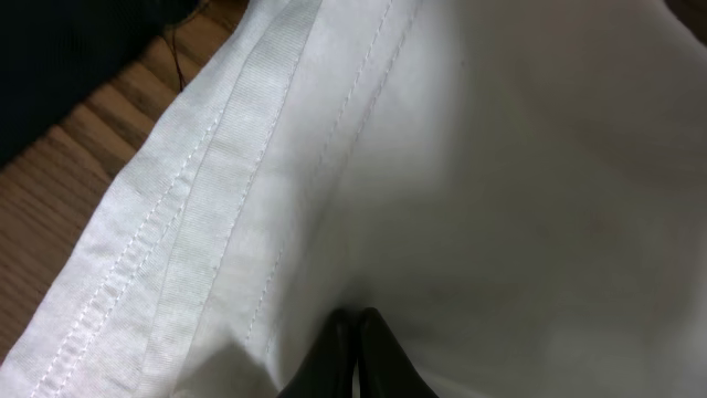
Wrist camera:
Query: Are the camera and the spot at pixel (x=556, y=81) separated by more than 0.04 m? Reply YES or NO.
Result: YES
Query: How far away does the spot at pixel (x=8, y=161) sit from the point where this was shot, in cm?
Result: 9.9 cm
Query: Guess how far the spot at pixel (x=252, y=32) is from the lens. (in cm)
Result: 9.2 cm
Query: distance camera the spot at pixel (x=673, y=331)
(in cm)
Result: 9.1 cm
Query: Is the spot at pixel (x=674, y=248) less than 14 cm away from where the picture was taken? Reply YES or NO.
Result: YES
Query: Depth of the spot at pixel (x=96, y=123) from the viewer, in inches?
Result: 3.8 in
